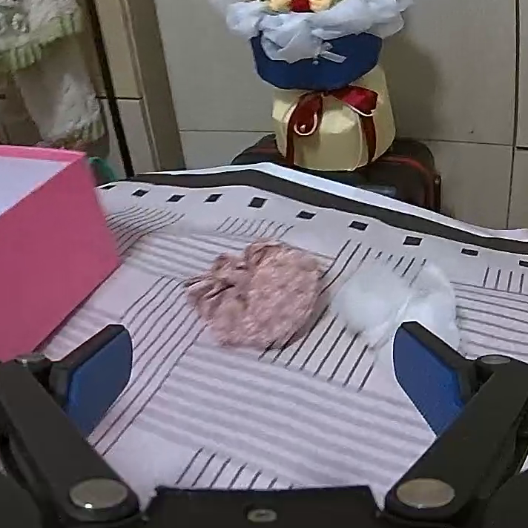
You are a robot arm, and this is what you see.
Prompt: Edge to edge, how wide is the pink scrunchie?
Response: 88 millimeters

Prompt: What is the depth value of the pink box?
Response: 371 millimeters

